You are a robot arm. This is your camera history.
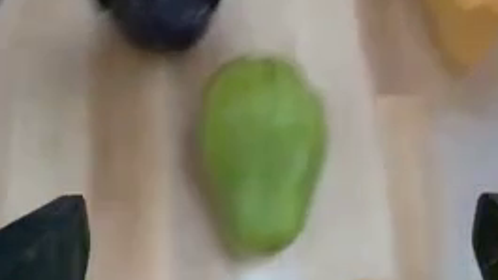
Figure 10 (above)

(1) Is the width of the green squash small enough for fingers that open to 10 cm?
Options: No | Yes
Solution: Yes
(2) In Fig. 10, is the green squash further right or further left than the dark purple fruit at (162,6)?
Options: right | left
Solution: right
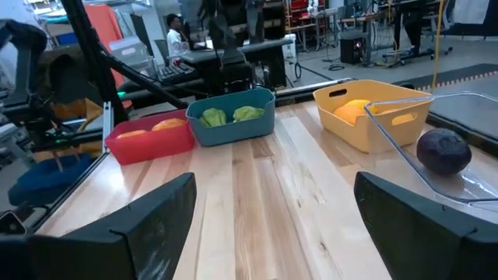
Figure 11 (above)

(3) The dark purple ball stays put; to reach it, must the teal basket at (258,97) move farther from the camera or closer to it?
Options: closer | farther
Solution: closer
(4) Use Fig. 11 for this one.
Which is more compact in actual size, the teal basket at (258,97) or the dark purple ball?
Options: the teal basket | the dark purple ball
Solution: the dark purple ball
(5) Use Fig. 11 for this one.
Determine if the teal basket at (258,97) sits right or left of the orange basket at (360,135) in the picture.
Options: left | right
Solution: left
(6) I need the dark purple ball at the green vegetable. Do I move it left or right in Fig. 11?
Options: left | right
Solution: left
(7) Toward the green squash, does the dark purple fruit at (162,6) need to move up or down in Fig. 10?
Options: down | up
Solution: down
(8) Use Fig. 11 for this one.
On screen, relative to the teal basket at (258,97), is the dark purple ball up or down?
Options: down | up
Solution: down
